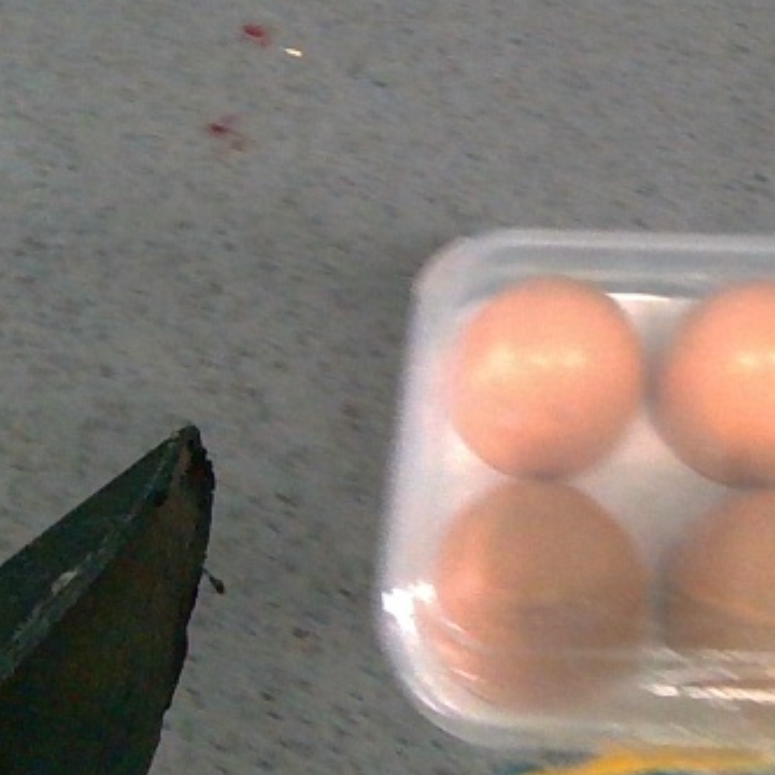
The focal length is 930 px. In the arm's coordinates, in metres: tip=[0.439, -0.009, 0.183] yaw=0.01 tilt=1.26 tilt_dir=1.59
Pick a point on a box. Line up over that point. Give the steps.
Box: at (624, 601)
Where the gripper would land: (567, 696)
Gap right in the picture ≈ 0.011 m
Gap up in the picture ≈ 0.014 m
Picture right, in the arm's axes = (cos(yaw), sin(yaw)) = (cos(0.01), sin(0.01)) = (1.000, 0.010)
Picture up, in the arm's axes = (-sin(yaw), cos(yaw)) = (-0.010, 1.000)
Move = gap right · picture right + gap up · picture up = 0.011 · (1.000, 0.010) + 0.014 · (-0.010, 1.000) = (0.011, 0.014) m
Goal = tip + move = (0.439, -0.009) + (0.011, 0.014) = (0.450, 0.005) m
Distance to move = √(0.011² + 0.014²) = 0.018 m
Lined up to begin with (within 0.02 m)? 0.018 < 0.02, so yes
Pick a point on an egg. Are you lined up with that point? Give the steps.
Egg: at (545, 359)
Where the gripper would land: (567, 696)
Gap right in the picture ≈ -0.002 m
Gap up in the picture ≈ 0.057 m
Picture right, in the arm's axes = (cos(yaw), sin(yaw)) = (cos(0.01), sin(0.01)) = (1.000, 0.010)
Picture up, in the arm's axes = (-sin(yaw), cos(yaw)) = (-0.010, 1.000)
Move = gap right · picture right + gap up · picture up = -0.002 · (1.000, 0.010) + 0.057 · (-0.010, 1.000) = (-0.003, 0.057) m
Goal = tip + move = (0.439, -0.009) + (-0.003, 0.057) = (0.436, 0.048) m
Distance to move = √((-0.003)² + 0.057²) = 0.057 m
Lined up (within 0.02 m)? 0.057 ≥ 0.02, so no
